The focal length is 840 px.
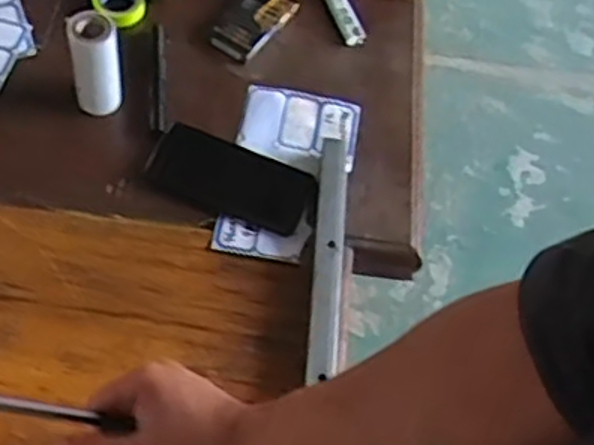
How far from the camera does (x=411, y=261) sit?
826 mm

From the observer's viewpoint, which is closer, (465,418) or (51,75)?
(465,418)

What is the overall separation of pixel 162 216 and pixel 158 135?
8.3 cm

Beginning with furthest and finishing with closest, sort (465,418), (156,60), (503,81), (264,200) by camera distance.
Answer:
(503,81) → (156,60) → (264,200) → (465,418)

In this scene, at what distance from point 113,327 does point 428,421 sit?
34.5 cm

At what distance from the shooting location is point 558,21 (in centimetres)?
206.5

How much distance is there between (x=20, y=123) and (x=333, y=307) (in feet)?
1.24

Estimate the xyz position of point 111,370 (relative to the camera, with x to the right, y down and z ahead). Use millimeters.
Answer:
(-161, 129, 721)

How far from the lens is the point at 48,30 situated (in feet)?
2.99

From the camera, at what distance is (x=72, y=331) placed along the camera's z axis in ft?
2.40

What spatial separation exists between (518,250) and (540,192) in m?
0.16

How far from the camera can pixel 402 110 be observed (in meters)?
0.90

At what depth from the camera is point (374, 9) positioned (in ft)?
3.17

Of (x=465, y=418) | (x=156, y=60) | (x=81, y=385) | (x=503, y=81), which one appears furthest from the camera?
(x=503, y=81)

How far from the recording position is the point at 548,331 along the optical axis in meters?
0.44

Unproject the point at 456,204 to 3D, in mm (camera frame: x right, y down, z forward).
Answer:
(331, -37, 1773)

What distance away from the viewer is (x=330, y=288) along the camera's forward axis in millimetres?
749

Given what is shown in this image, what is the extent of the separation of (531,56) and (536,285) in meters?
1.65

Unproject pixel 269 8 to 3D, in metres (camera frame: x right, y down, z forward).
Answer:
(-0.031, -0.237, 0.941)

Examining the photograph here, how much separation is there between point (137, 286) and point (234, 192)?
0.431 ft

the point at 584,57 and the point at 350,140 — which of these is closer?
the point at 350,140

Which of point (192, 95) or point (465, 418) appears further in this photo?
point (192, 95)

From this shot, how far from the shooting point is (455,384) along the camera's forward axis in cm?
48.1
